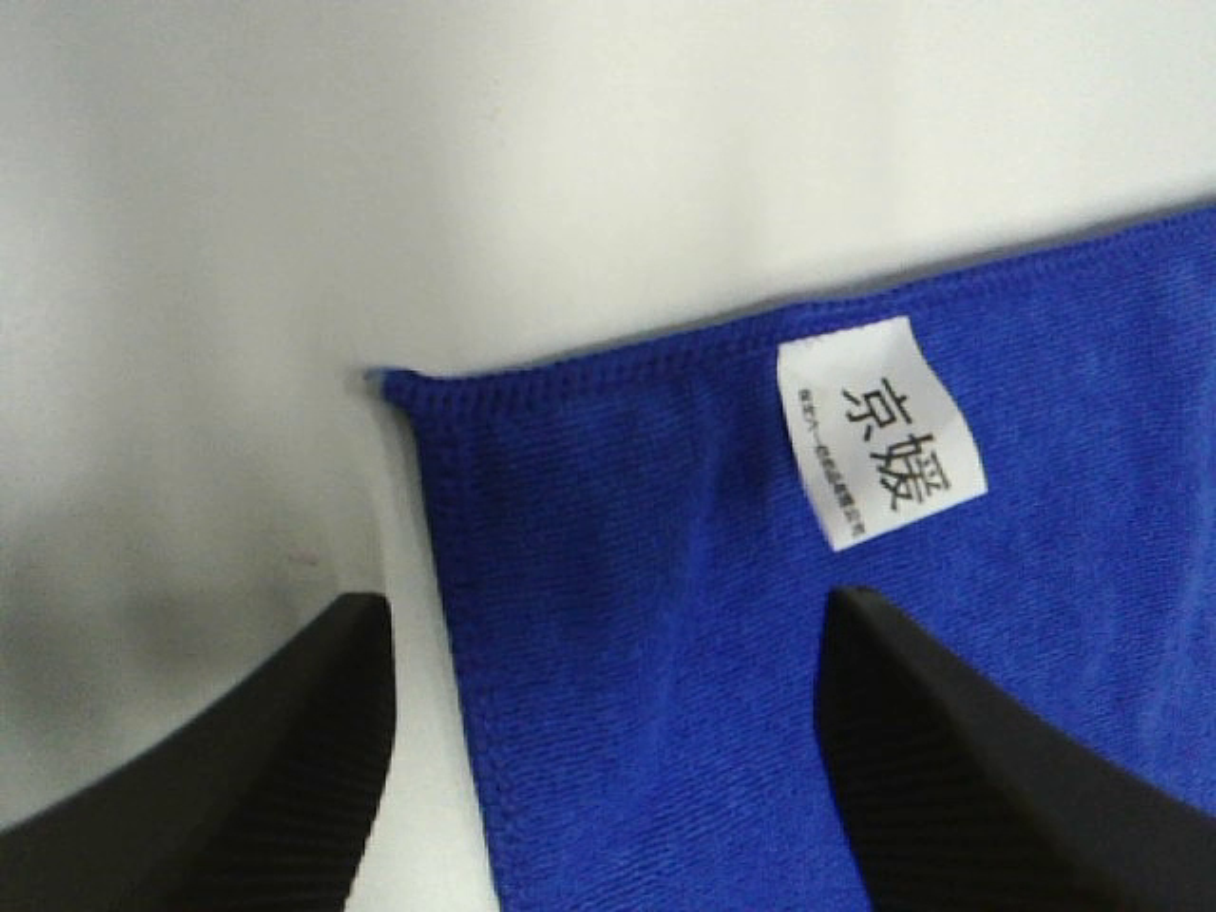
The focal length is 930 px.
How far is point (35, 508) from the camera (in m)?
0.113
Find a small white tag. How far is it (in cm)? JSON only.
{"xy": [878, 434], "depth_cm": 14.4}
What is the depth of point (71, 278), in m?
0.111
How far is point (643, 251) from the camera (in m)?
0.138
